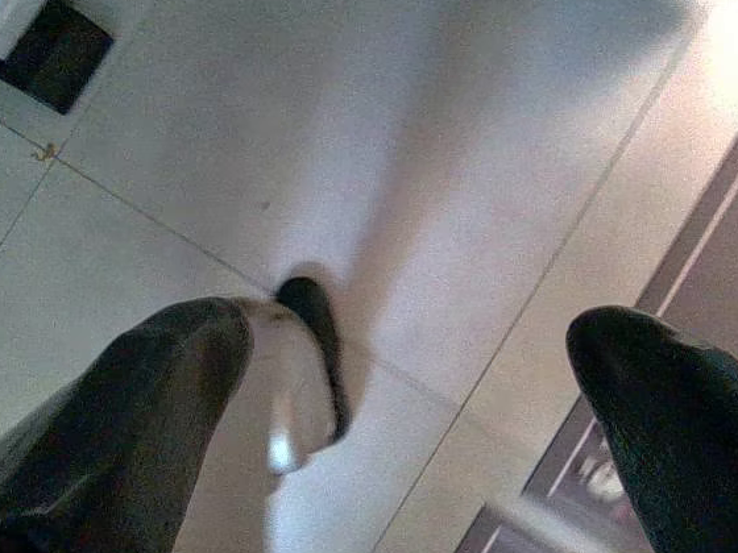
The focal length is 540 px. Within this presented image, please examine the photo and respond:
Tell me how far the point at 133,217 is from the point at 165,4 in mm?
266

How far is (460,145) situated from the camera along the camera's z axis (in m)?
0.640

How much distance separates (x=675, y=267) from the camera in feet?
2.093

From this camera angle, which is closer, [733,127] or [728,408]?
[728,408]

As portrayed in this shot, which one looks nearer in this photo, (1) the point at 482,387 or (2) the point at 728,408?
(2) the point at 728,408

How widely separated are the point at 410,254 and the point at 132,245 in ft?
1.121

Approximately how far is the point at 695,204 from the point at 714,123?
10.2 cm

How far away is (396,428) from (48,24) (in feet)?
2.028

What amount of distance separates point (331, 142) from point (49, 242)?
1.216 ft

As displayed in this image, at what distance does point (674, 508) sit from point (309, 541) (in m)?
0.654

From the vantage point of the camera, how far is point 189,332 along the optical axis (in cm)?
8.0

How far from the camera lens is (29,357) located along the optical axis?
2.153 ft

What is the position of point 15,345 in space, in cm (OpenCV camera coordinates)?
(-43.9, 8.6, 65.6)

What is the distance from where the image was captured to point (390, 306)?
0.647 meters

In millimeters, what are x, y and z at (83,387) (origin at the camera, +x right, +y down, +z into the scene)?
(-36, 14, 67)

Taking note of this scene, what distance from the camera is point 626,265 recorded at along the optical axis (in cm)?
64.3

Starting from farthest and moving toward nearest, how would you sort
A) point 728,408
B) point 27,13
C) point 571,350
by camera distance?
point 27,13, point 571,350, point 728,408

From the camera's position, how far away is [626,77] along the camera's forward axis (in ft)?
2.092

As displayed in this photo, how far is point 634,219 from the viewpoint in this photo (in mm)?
641

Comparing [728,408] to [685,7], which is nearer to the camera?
[728,408]

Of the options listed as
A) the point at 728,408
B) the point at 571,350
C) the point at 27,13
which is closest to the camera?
the point at 728,408

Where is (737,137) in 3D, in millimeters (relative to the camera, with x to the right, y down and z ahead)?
(448, -169, 641)

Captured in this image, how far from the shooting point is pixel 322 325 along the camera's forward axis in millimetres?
637
